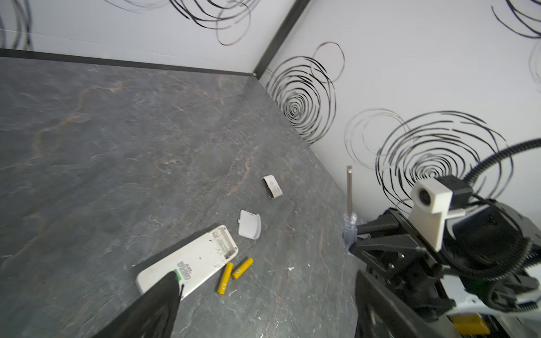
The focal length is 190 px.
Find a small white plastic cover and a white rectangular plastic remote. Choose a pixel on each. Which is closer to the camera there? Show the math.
Small white plastic cover: at (248, 221), depth ≈ 37.7 cm
White rectangular plastic remote: at (203, 256), depth ≈ 27.9 cm
Compare the depths: 27.9 < 37.7
Closer to the camera: white rectangular plastic remote
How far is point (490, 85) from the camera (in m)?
0.476
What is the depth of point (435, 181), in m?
0.228
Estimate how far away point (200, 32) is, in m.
0.497
